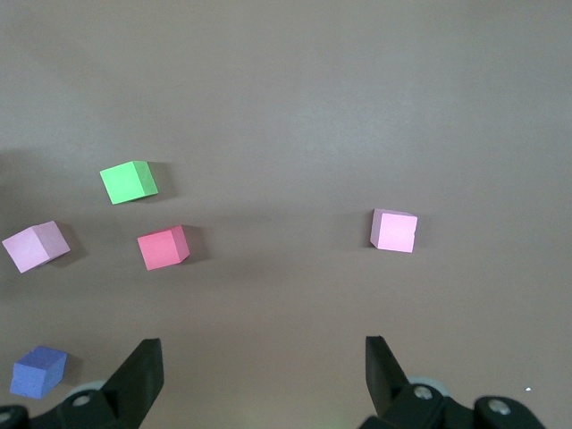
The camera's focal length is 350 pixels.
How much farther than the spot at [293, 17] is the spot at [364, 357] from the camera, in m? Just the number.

0.096

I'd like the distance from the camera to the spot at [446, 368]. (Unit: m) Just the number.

0.679

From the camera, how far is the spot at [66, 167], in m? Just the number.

0.624

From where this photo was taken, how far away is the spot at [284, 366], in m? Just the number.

0.683

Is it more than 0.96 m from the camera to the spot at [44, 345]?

No.

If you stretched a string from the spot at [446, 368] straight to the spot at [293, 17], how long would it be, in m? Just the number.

0.714

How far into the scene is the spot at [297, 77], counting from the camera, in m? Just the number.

0.596

